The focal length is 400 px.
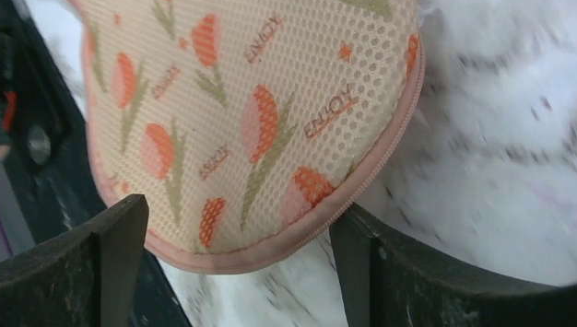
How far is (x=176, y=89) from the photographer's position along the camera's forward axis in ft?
0.61

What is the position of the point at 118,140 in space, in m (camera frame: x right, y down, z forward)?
(-0.090, -0.012, 0.205)

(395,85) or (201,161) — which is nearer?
(395,85)

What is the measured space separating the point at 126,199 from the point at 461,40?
0.431ft

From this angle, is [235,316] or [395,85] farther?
[235,316]

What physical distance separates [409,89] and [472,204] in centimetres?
5.5

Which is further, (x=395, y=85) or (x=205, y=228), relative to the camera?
(x=205, y=228)

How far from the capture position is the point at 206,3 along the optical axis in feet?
0.57

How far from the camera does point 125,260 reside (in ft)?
0.39

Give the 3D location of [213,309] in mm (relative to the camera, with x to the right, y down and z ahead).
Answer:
(-43, 83, 225)

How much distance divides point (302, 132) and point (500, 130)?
68 mm

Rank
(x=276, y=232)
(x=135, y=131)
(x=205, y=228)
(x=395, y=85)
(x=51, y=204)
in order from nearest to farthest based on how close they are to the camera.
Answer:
(x=395, y=85), (x=276, y=232), (x=205, y=228), (x=135, y=131), (x=51, y=204)

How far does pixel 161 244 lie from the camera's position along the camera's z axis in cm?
18.0

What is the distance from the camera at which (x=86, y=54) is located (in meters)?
0.22

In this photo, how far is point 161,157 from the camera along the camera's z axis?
0.19 meters

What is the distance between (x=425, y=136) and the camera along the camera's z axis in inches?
6.19

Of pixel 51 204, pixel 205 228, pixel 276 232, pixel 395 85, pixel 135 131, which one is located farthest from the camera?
pixel 51 204

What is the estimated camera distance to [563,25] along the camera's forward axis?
5.22 inches

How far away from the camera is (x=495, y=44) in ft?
0.47

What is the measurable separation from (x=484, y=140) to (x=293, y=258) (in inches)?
3.85

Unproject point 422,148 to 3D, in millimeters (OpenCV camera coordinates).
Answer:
(51, -6, 158)

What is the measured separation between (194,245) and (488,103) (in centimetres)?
12.6

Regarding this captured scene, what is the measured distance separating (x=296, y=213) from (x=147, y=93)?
0.345 ft
